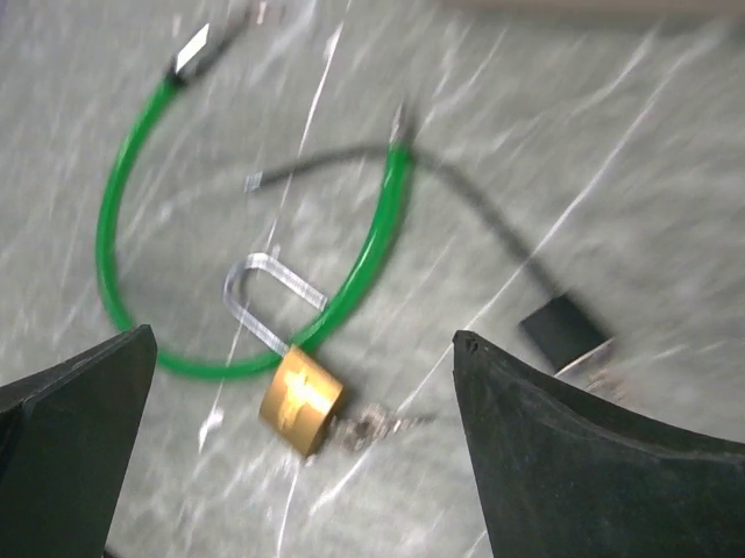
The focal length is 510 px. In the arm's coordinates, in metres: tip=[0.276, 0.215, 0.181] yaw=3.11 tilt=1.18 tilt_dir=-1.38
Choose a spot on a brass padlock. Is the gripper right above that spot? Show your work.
Brass padlock: pixel (302, 400)
Spot straight below the gripper: (449, 372)
Offset right in the picture ~ -0.086 m
Offset up in the picture ~ -0.016 m
Picture right, in the arm's axes = (cos(yaw), sin(yaw)) = (cos(3.11), sin(3.11)) = (-1.000, 0.032)
Picture up, in the arm's axes = (-sin(yaw), cos(yaw)) = (-0.032, -1.000)
Move = offset right * picture right + offset up * picture up = -0.086 * (-1.000, 0.032) + (-0.016) * (-0.032, -1.000) = (0.087, 0.013) m
New position = tip + move = (0.276, 0.215) + (0.087, 0.013) = (0.363, 0.228) m
Distance to move = sqrt(0.087**2 + 0.013**2) = 0.088 m
Lined up (within 0.02 m)? 0.088 >= 0.02, so no
